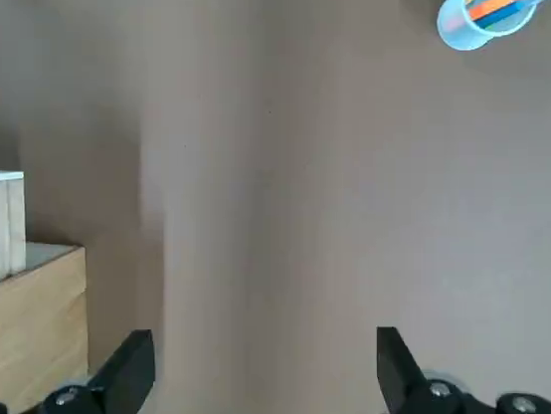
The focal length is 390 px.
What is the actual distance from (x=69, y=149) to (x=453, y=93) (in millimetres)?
594

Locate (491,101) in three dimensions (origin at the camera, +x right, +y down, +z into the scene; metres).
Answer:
(0.314, -0.154, 0.540)

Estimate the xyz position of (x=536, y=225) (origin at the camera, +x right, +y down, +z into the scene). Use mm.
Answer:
(396, 28, 566)

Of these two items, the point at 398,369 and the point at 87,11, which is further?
the point at 87,11

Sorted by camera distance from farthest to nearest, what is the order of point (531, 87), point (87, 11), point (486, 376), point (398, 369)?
point (486, 376), point (87, 11), point (531, 87), point (398, 369)

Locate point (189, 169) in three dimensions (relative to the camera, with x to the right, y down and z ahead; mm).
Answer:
(-133, -58, 603)

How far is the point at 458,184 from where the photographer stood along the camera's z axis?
56.7 cm

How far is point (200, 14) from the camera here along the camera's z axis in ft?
1.832

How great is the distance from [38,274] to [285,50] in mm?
471

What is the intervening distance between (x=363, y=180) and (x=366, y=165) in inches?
0.91

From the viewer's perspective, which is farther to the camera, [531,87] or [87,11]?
[87,11]

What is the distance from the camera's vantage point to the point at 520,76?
0.530 metres

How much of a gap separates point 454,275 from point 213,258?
38.1 cm

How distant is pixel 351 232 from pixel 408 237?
3.45 inches

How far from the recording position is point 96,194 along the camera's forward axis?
626mm

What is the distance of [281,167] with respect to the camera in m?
0.588

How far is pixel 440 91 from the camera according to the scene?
1.788 ft

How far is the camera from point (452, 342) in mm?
613

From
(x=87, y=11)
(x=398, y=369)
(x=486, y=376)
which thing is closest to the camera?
(x=398, y=369)

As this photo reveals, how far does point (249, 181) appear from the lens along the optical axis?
597 millimetres

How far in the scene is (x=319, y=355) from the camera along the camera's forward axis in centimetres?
63.9

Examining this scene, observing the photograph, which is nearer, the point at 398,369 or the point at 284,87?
the point at 398,369

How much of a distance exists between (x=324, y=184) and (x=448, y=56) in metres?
0.256
